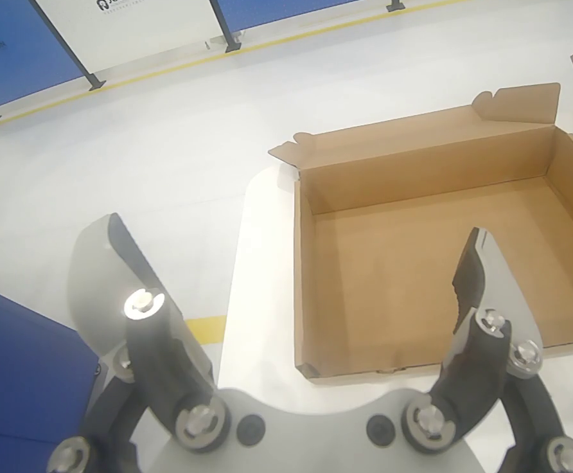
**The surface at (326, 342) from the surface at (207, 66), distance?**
Somewhere around 117.0 in.

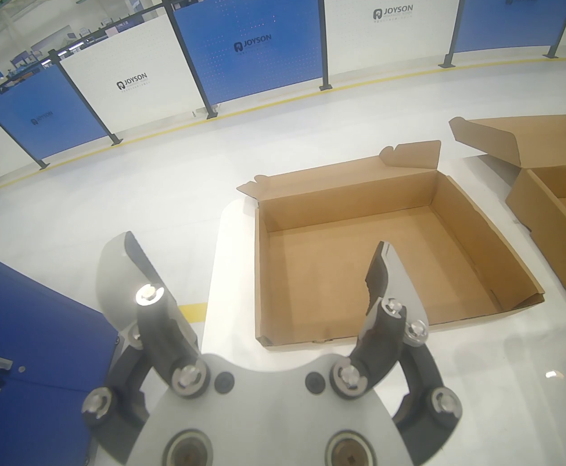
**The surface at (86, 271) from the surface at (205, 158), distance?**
Somewhere around 55.3 in.

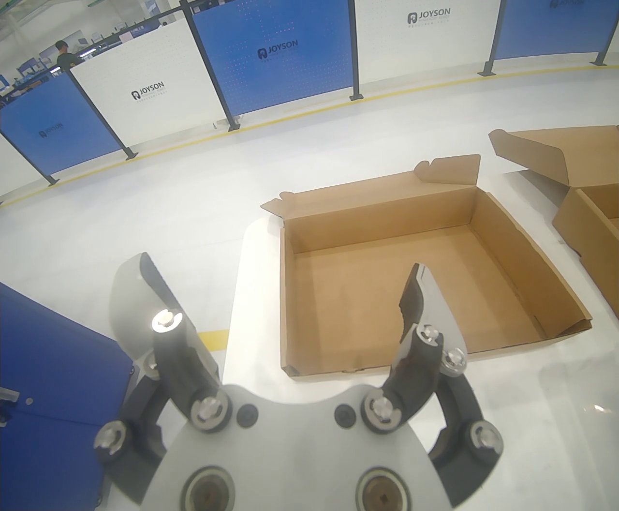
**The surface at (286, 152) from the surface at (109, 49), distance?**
Somewhere around 84.0 in.

